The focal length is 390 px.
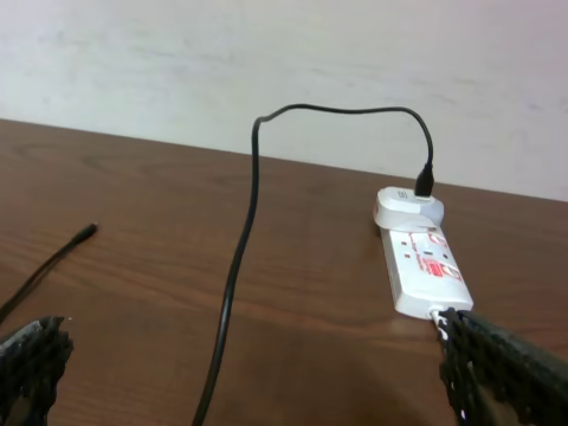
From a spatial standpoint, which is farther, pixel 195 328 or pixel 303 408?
pixel 195 328

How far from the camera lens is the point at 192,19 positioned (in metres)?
0.53

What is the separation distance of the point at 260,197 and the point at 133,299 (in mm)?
225

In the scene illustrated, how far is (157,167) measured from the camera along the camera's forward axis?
1.750 ft

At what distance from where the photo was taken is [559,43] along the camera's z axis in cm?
51.6

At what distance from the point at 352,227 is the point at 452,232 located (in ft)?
0.44

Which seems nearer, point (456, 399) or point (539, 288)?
point (456, 399)

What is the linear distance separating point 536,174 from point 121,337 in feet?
2.00

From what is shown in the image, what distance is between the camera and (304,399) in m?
0.26

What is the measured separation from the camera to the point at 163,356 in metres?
0.27

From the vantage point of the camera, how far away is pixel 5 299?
296 millimetres

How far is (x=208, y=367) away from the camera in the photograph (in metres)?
0.27

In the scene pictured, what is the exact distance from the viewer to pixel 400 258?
0.38m

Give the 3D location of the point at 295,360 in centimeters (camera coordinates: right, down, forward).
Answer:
(0.8, 11.0, 28.8)

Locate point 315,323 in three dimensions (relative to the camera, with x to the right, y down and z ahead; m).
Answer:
(0.025, 0.091, 0.321)

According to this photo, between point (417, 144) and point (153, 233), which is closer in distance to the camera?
point (153, 233)

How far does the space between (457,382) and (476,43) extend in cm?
54.7
